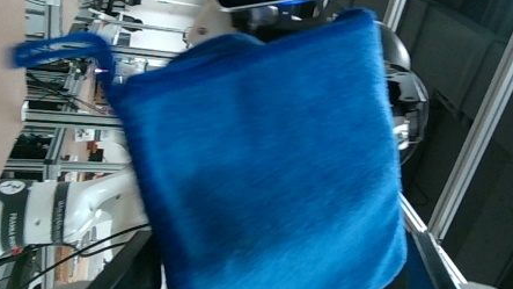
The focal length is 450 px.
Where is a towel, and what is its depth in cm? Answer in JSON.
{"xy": [261, 143], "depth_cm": 13.5}
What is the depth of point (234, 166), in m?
0.132
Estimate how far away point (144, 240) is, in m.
0.141
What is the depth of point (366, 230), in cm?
16.1
